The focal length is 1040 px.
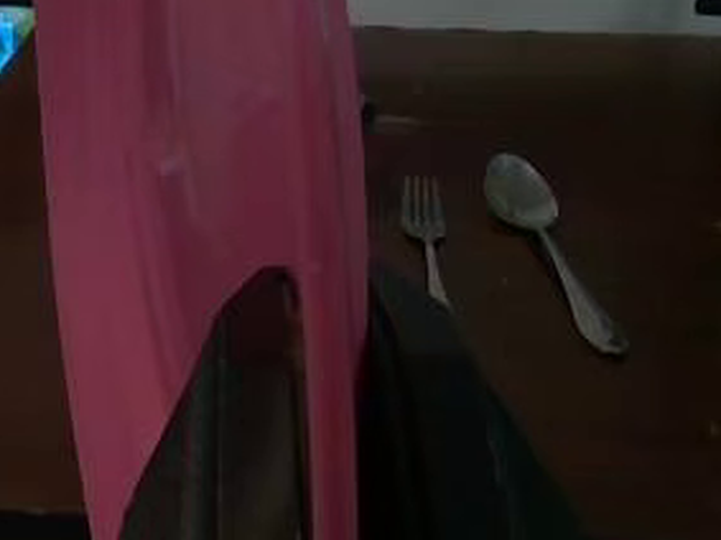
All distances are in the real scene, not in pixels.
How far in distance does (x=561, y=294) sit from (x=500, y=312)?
3.8 cm

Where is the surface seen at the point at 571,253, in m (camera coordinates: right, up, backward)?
(0.104, 0.010, -0.546)

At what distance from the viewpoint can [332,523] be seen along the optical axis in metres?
0.073

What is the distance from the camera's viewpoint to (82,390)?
0.198m

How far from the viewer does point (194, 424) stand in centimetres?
7.8

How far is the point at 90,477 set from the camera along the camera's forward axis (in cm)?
19.2

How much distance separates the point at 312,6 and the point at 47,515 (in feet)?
1.053

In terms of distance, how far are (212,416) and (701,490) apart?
341mm

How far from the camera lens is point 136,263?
190mm

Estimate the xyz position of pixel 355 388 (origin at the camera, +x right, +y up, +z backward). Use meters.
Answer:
(-0.001, -0.009, -0.081)

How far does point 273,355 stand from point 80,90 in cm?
13.0

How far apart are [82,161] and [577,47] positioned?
0.787 m

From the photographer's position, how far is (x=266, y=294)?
9.2 centimetres

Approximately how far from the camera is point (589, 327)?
478 millimetres

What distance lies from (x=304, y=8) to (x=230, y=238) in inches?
3.48

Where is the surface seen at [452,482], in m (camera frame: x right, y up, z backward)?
(0.006, -0.014, -0.074)

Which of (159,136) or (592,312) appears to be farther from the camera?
(592,312)

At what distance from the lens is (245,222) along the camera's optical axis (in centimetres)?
14.9

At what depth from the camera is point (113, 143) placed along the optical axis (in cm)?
19.2
